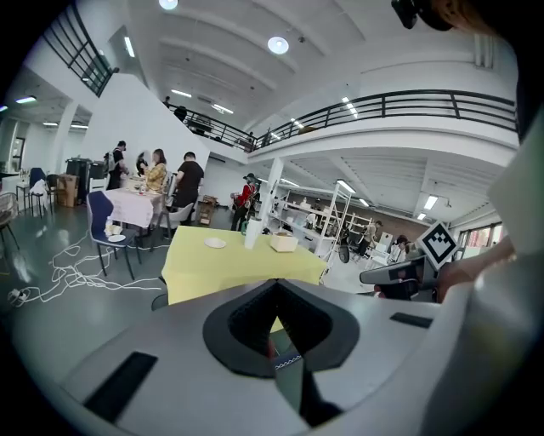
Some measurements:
**Question:** What's the depth of point (299,107) in this frame? Tell me briefly.
**Answer:** Estimated at 4.36 meters.

**Question:** Need depth of point (230,277) from the camera. Tell me briefly.
**Answer:** 0.57 meters, roughly.

**Question:** Please tell me the depth of point (254,272) as seen from the camera. Tell me briefly.
**Answer:** About 0.65 meters.

**Question:** Judging from the image, how far is point (360,269) from point (254,272)? Tell me briefly.
**Answer:** Roughly 4.43 meters.

**Question:** Estimate how far from the lens point (269,111) is. Tell me briefly.
**Answer:** Somewhere near 4.96 meters.

**Question:** Checking: how far is point (360,269) from my camera right now? Tell me briefly.
**Answer:** It's 3.59 meters away.

